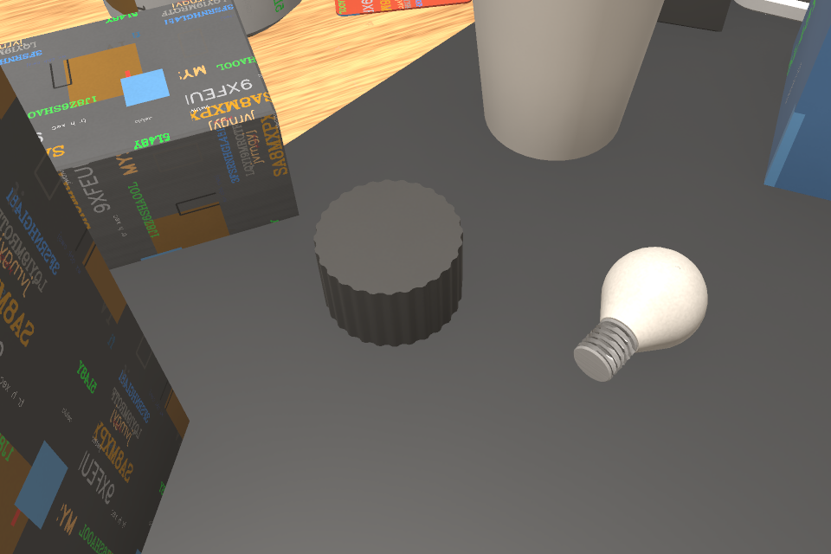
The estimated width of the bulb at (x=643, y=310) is 3.2 centimeters.
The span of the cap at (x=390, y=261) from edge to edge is 3.8 centimeters.
